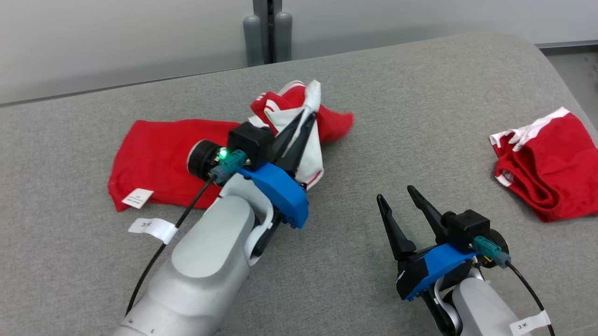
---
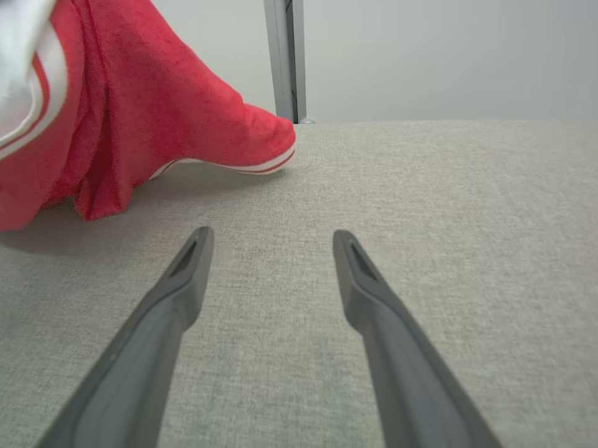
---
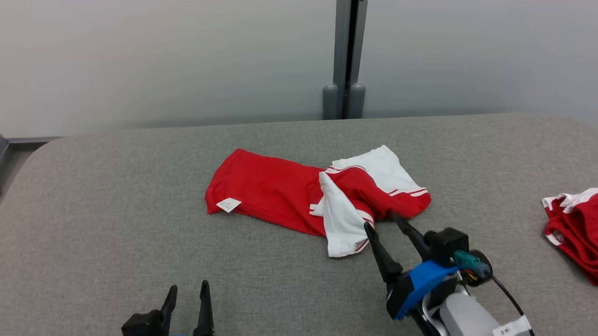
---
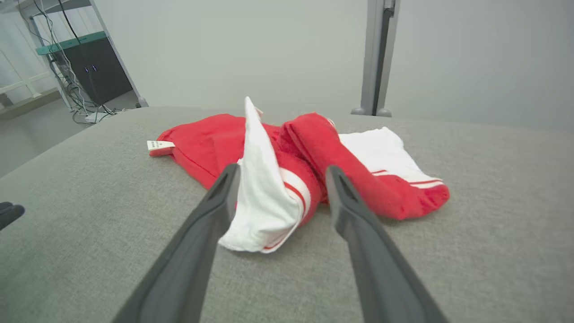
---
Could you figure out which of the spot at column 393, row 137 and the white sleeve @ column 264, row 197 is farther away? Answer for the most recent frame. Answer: Of the pair the spot at column 393, row 137 and the white sleeve @ column 264, row 197, the one farther out is the spot at column 393, row 137.
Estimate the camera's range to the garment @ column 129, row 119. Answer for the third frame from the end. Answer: The garment @ column 129, row 119 lies at roughly 18.7 cm from the camera.
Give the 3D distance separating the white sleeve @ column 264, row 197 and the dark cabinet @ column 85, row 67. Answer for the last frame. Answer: The white sleeve @ column 264, row 197 and the dark cabinet @ column 85, row 67 sit about 205.7 cm from each other.
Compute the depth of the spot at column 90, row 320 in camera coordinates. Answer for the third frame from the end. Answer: In camera coordinates, the spot at column 90, row 320 has a depth of 15.6 cm.
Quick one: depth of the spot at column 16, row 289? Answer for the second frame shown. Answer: From the lens, the spot at column 16, row 289 is about 17.3 cm away.
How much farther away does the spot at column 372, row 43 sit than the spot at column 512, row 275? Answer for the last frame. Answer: Measured from the camera, the spot at column 372, row 43 sits behind the spot at column 512, row 275 by 39.9 cm.
